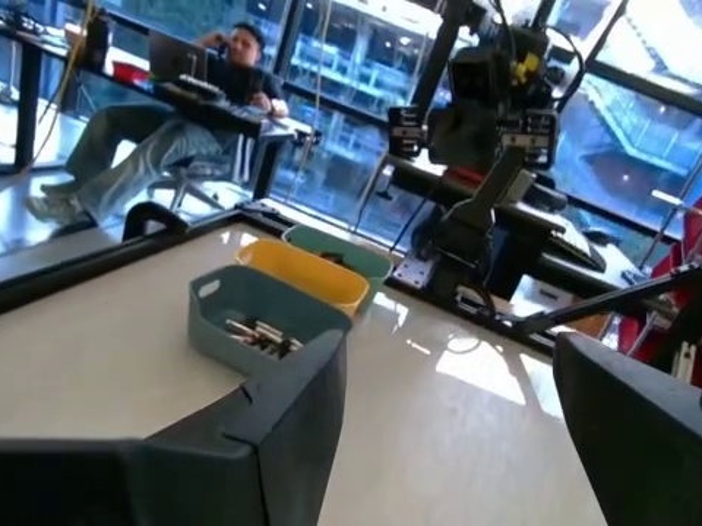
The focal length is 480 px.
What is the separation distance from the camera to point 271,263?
0.634 meters

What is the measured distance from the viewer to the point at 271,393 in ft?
0.241

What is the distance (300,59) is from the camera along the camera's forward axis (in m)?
3.436

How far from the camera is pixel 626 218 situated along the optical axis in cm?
285.0

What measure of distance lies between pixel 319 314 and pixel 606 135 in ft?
9.771

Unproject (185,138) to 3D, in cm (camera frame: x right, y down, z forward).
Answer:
(-86.5, -65.7, 257.9)

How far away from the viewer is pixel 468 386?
0.571m

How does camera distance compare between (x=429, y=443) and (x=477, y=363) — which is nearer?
(x=429, y=443)

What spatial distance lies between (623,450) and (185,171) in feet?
9.901

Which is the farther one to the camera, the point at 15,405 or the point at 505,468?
the point at 505,468

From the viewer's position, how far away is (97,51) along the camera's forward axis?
2.278 m

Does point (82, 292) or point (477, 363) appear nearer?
point (82, 292)

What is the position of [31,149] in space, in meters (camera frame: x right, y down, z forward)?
(-1.768, -0.630, 2.789)

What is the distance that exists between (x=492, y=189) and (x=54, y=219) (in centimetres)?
245.5

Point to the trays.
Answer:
[299, 273]

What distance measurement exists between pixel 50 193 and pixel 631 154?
130.48 inches

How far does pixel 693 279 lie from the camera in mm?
635

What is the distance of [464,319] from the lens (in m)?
0.745
